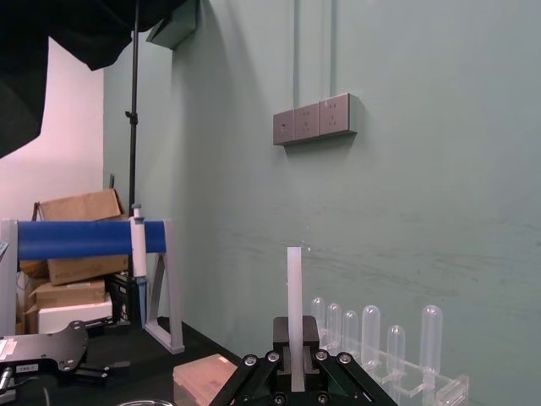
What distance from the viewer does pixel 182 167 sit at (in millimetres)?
1519

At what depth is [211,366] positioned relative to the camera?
0.53m

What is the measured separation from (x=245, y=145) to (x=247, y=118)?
90 millimetres

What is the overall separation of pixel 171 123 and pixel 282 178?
0.87 metres

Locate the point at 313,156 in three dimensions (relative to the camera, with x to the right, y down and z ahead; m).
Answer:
(0.106, -0.142, 0.903)

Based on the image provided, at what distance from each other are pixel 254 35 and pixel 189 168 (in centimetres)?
61.3

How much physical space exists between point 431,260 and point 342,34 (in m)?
0.58

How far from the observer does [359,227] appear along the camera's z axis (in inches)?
30.98

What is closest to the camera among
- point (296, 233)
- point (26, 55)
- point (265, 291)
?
point (296, 233)

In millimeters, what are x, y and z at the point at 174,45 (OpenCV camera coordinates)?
(-475, -780, 1581)

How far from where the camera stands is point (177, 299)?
72.2 centimetres

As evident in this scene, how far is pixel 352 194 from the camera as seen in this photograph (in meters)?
0.80

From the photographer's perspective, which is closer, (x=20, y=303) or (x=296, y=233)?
(x=296, y=233)

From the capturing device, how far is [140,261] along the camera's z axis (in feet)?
2.18

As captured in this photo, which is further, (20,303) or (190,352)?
(20,303)

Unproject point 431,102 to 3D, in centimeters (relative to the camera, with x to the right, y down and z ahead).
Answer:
(31.4, -21.1, 65.9)

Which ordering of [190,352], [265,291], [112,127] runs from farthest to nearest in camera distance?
[112,127], [265,291], [190,352]

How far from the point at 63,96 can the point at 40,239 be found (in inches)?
90.67

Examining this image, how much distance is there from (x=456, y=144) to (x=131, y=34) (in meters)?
1.39

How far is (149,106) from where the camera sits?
1849mm

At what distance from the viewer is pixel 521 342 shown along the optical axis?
0.54 metres

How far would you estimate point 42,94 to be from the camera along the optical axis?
122.5cm
